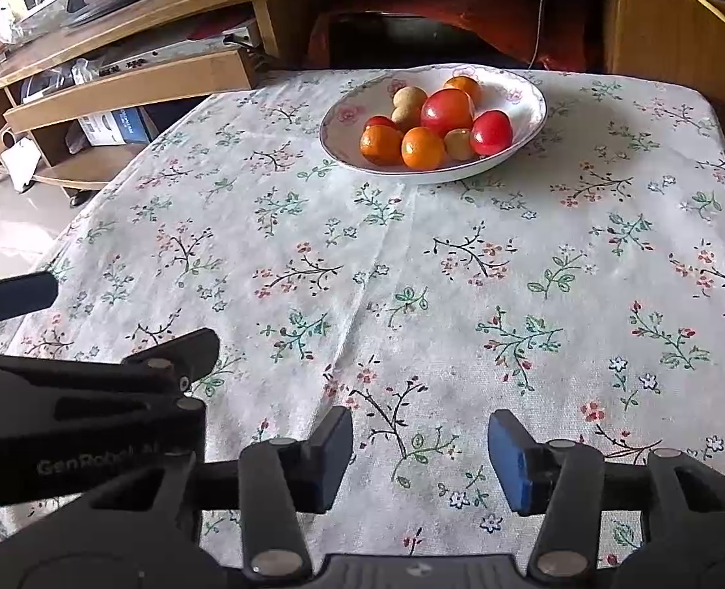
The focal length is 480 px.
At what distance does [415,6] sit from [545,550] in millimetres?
604

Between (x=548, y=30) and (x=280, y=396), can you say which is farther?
(x=548, y=30)

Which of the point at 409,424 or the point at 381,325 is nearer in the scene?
the point at 409,424

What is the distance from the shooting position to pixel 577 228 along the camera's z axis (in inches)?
11.58

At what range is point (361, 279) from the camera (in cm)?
31.3

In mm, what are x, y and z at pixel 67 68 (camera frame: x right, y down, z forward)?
(-536, -397, 676)

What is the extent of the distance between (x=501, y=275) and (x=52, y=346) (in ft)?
1.115

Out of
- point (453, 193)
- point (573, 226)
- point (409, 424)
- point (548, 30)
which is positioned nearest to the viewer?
point (409, 424)

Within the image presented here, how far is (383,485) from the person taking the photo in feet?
0.717

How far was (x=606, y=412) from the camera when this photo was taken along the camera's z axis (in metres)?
0.208

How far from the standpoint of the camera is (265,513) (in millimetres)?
69

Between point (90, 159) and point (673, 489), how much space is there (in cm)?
110.9

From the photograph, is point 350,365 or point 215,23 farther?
point 215,23

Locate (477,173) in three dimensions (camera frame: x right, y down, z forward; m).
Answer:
(0.086, -0.093, 0.354)

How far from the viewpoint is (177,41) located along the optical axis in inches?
23.51

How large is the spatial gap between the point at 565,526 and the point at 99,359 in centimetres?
33.5

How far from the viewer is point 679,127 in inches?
13.18

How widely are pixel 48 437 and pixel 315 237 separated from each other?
270 mm

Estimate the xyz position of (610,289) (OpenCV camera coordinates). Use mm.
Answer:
(144, -4, 256)

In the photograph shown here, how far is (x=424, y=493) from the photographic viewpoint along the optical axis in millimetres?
211

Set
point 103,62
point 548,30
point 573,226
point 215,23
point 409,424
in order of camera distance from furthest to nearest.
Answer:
point 103,62
point 215,23
point 548,30
point 573,226
point 409,424

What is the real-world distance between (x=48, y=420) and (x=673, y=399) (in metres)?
0.252

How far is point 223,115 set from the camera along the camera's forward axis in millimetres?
520
